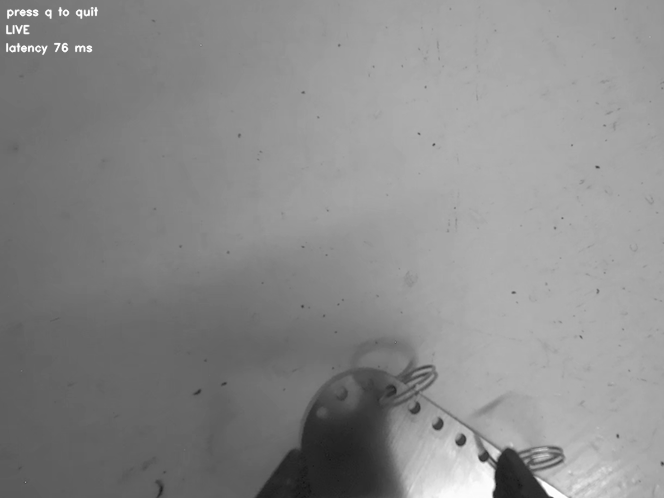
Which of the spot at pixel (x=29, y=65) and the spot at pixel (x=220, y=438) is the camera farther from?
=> The spot at pixel (x=29, y=65).
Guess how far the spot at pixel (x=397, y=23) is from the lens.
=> 163 mm or so.
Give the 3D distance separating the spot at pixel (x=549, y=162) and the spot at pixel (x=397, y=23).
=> Looks like 89 mm.
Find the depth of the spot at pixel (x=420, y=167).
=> Around 150 mm.
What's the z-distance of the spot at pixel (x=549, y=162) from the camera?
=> I'd estimate 150 mm.
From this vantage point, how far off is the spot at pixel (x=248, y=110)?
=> Depth: 155 mm.
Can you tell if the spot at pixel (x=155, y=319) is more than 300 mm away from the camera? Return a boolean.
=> false
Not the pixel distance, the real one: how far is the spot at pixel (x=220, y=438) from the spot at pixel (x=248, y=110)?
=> 112 mm or so.
